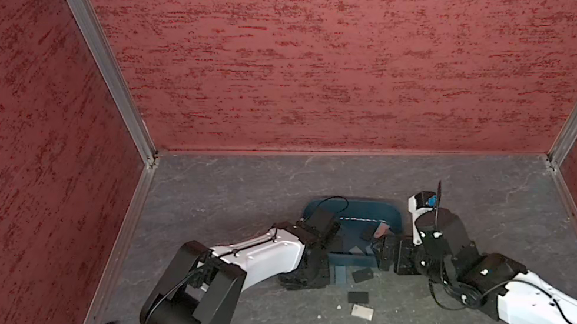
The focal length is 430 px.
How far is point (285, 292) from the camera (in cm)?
96.2
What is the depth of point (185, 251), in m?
0.540
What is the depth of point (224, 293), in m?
0.510
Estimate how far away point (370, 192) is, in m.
1.154
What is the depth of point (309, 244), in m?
0.704
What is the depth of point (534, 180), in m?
1.179
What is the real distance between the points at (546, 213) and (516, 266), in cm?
60.2
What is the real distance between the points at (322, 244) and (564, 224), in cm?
66.7
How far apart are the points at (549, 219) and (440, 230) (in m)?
0.632
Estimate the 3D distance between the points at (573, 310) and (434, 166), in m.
0.732
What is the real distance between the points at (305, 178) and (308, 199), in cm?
7.8
